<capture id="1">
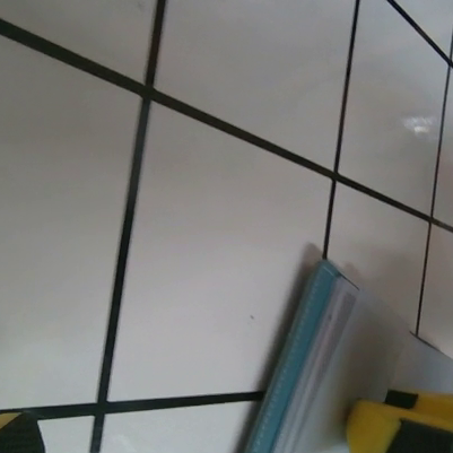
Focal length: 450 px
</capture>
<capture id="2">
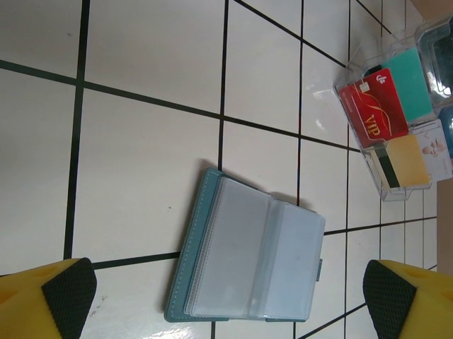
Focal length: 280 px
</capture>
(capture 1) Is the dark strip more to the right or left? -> Right
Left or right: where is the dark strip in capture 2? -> Left
